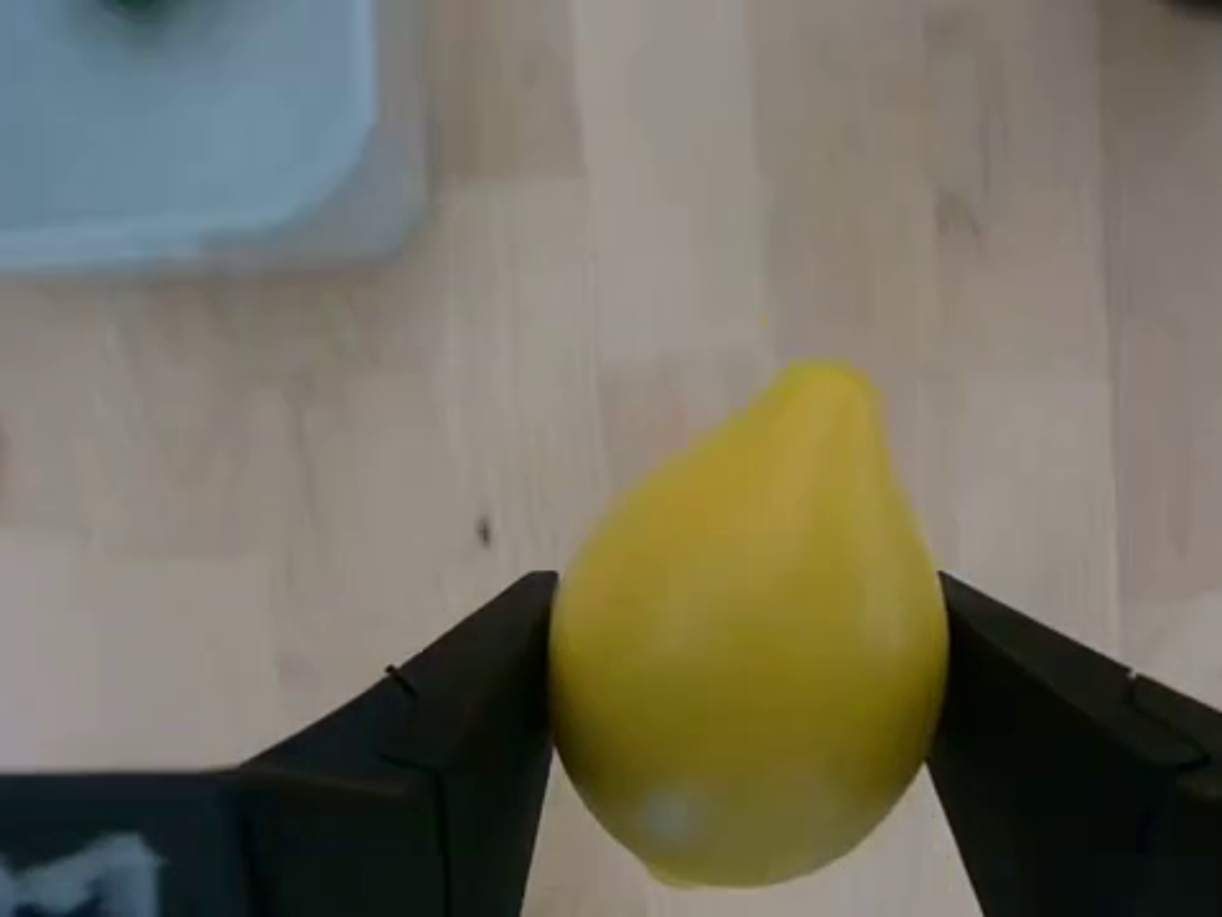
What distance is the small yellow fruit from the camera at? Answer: 2.9 inches
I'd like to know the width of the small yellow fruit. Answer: 1.6 inches
